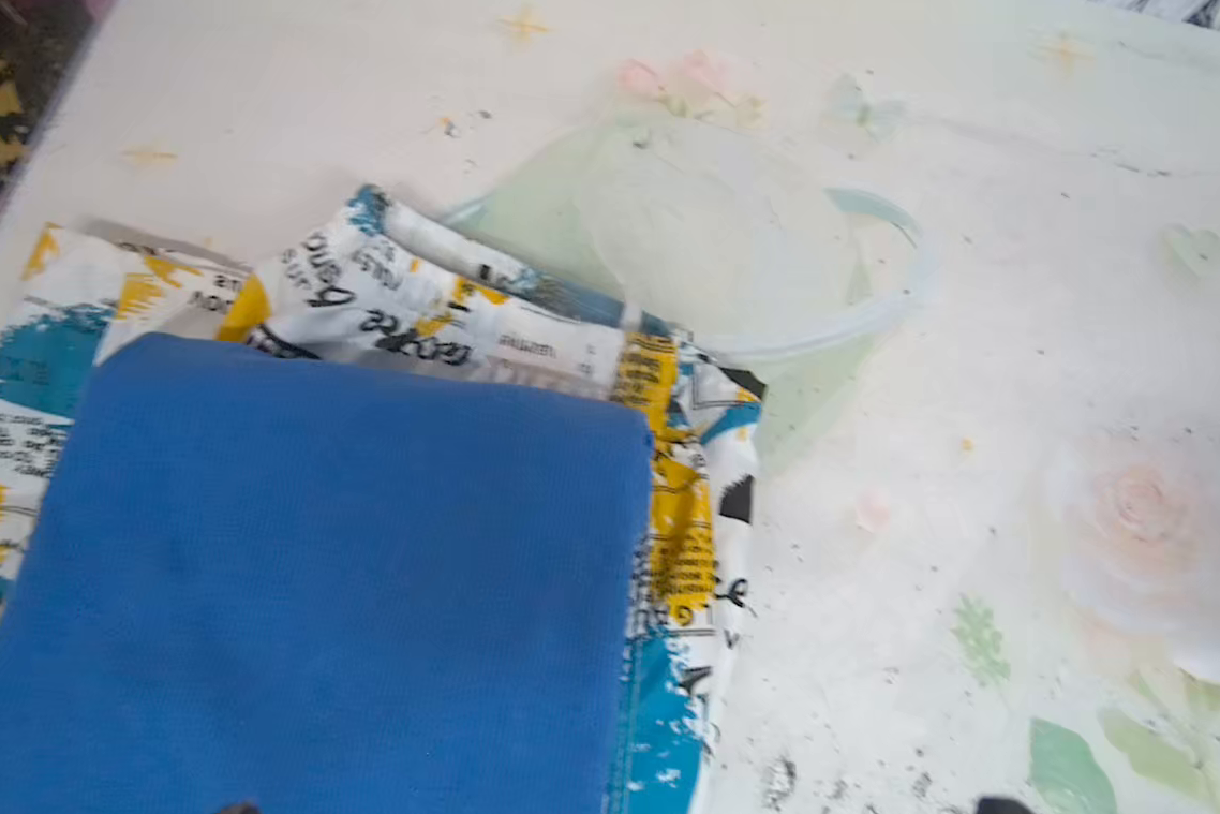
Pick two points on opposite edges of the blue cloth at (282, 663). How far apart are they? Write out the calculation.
True size ≈ 18.4 cm
Endpoints: (1, 621), (618, 713)
Apparent size = √((618 − 1)² + (713 − 621)²) = 624 px
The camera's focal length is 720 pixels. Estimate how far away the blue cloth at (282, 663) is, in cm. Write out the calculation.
Distance = focal length × true size / apparent size = 720 × 18.4 / 624 = 21.2 cm
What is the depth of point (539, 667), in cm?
21.7
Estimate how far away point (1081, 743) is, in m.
0.30
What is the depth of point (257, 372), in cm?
24.2
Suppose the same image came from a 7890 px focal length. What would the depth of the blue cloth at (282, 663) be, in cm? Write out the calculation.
Distance = focal length × true size / apparent size = 7890 × 18.4 / 624 = 232.7 cm
